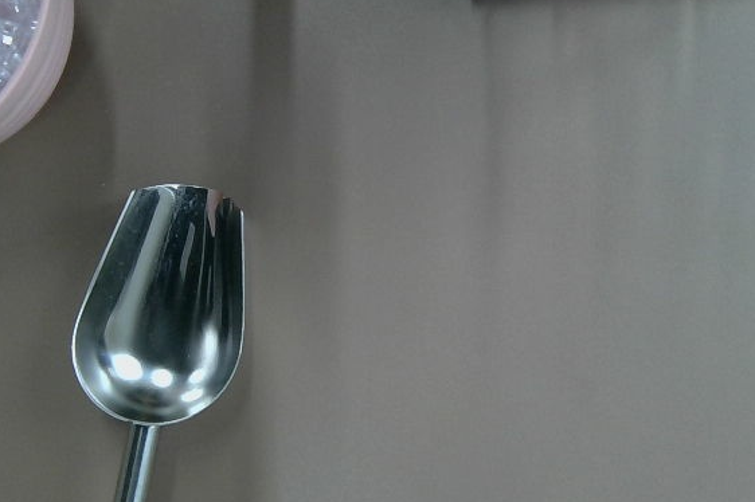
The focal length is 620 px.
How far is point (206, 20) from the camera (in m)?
0.393
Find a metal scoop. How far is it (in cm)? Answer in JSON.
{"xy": [164, 317], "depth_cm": 36.7}
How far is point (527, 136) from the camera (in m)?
0.397
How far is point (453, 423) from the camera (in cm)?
40.3
